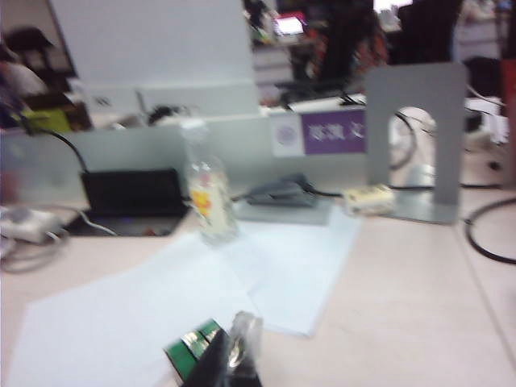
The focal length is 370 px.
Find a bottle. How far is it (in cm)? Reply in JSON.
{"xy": [206, 179], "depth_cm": 58.0}
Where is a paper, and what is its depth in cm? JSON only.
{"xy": [97, 334], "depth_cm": 47.5}
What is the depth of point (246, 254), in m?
0.585
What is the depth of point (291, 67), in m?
4.158
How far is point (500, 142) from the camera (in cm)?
79.1
